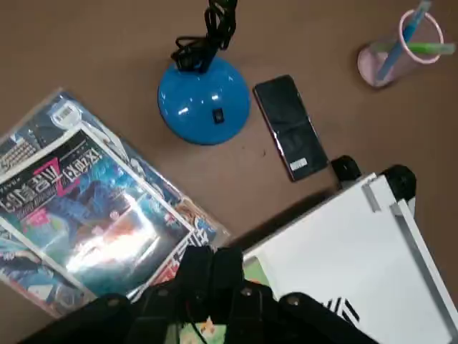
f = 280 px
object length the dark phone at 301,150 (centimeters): 17
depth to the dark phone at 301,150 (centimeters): 45
